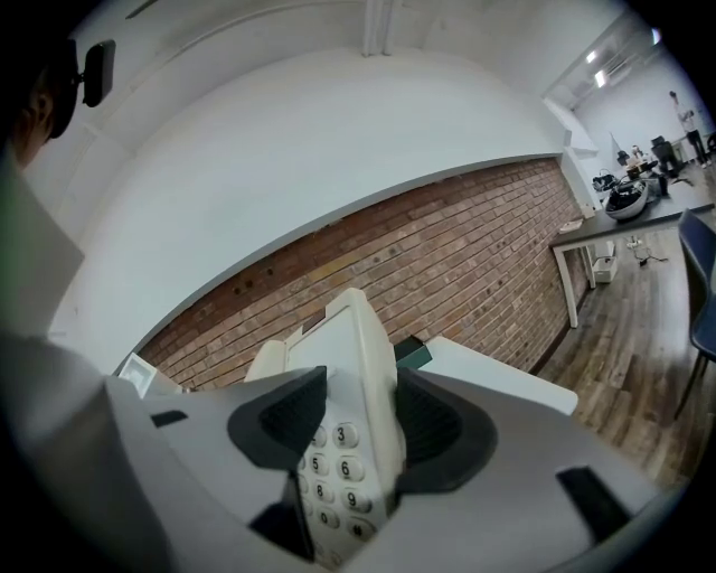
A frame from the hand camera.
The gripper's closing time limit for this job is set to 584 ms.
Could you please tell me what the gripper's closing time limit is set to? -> 584 ms
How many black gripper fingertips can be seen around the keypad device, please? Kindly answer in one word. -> Two
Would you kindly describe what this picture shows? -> A gripper with black fingertips is positioned around an off-white device with number keys, in a room with a brick and white wall, a wood-look floor and a table in the background.
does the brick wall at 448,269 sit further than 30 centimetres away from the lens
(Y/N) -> Y.
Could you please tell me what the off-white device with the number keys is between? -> The two black gripper fingertips
